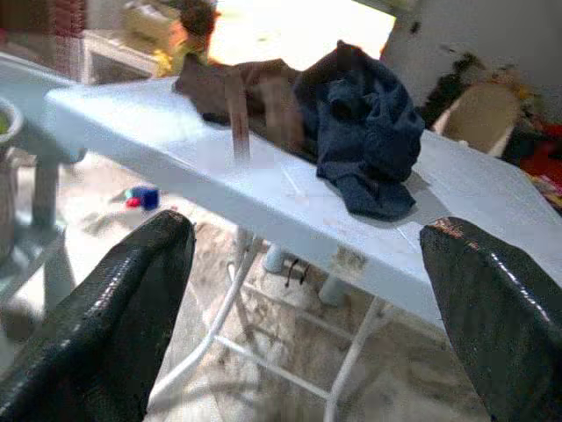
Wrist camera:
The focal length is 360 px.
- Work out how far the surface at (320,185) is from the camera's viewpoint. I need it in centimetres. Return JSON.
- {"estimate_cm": 43.6}
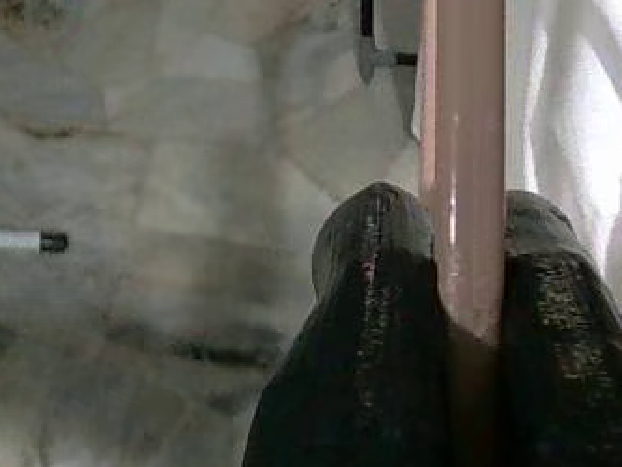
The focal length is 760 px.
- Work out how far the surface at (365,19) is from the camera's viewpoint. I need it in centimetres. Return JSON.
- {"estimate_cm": 101.5}
